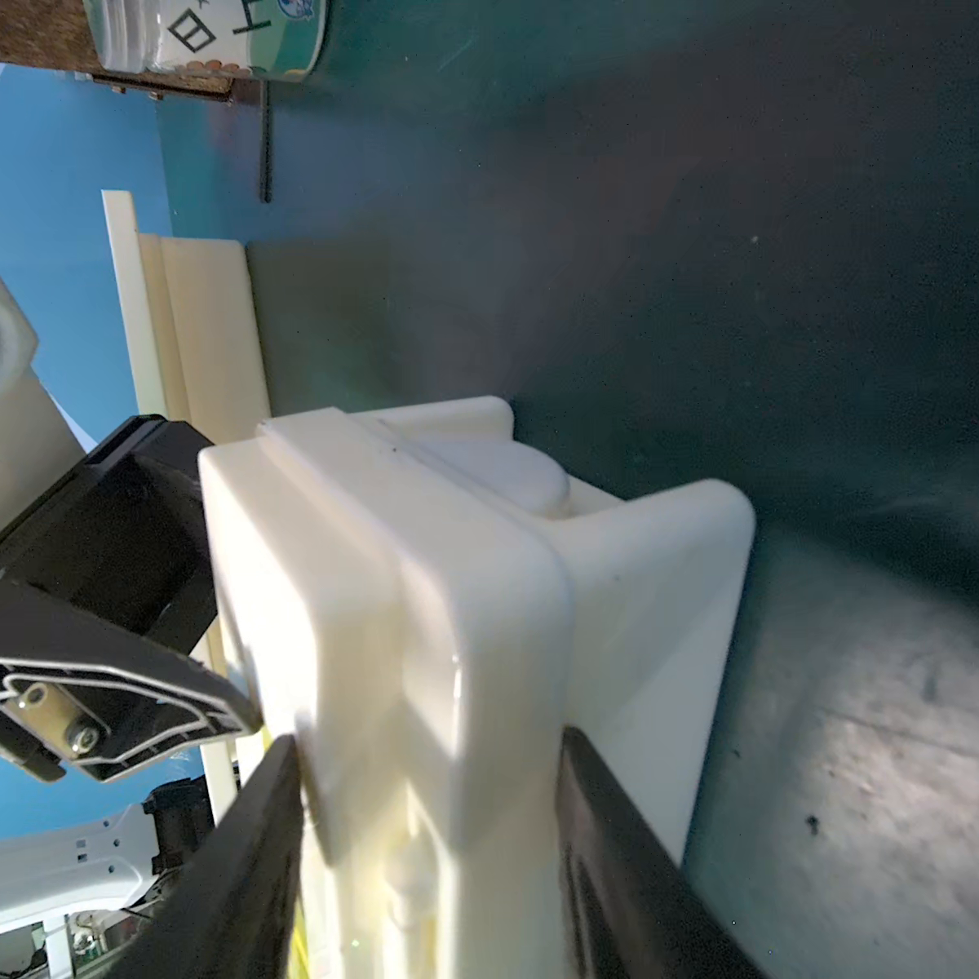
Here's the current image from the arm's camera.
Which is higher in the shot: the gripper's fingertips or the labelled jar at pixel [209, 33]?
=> the labelled jar at pixel [209, 33]
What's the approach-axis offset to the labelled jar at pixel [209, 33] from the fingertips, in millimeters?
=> 212 mm
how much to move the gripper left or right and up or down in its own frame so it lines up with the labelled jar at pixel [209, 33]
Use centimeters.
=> left by 8.7 cm and up by 13.6 cm
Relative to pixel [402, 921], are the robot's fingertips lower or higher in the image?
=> higher
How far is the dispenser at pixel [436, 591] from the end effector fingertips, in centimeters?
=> 3.7 cm
